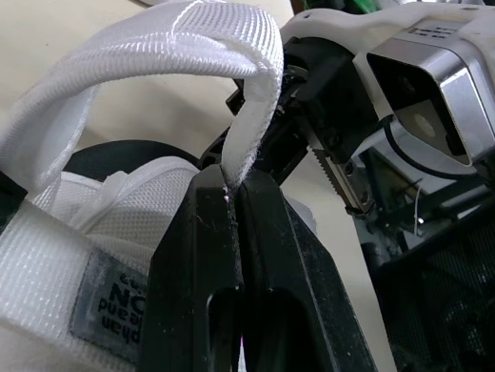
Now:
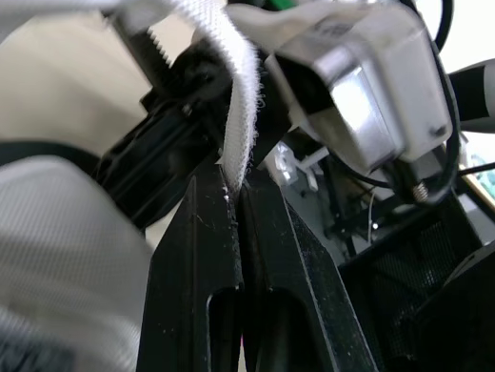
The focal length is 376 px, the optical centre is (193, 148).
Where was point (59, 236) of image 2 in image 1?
hidden
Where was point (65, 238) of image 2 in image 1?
hidden
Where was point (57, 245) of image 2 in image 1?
hidden
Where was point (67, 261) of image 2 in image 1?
hidden
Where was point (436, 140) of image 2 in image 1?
out of view
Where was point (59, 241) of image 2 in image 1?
hidden
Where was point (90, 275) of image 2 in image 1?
hidden
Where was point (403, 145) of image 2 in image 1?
out of view
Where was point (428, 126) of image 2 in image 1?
out of view
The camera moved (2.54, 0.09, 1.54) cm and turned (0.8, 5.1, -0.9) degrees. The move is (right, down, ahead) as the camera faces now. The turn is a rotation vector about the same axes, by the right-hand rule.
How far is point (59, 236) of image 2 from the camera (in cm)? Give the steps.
Match in image 1: hidden, so can't triangulate
Depth by eye ≈ 9.4 cm
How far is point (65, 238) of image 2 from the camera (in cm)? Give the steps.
Match in image 1: hidden, so can't triangulate
Depth by eye ≈ 9.4 cm
